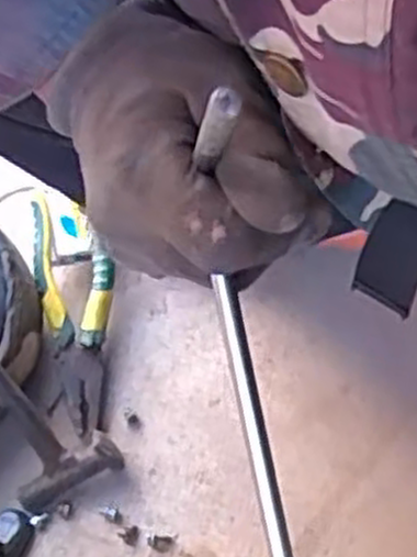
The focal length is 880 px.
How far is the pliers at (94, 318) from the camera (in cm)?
65.9
